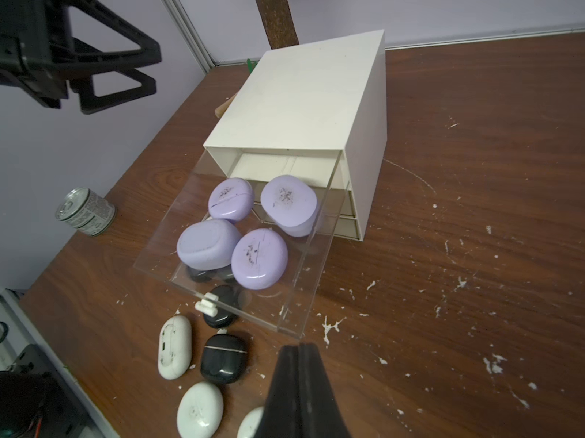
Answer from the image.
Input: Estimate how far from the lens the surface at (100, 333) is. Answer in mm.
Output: From the lens, the surface at (100, 333) is about 378 millimeters away.
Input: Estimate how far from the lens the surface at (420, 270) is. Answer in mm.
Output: From the lens, the surface at (420, 270) is about 276 millimeters away.
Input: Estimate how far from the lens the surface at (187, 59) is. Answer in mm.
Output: From the lens, the surface at (187, 59) is about 746 millimeters away.
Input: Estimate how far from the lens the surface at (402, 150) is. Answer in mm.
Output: From the lens, the surface at (402, 150) is about 372 millimeters away.
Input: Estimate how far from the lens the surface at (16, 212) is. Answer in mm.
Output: From the lens, the surface at (16, 212) is about 494 millimeters away.
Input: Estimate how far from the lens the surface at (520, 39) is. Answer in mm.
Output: From the lens, the surface at (520, 39) is about 415 millimeters away.
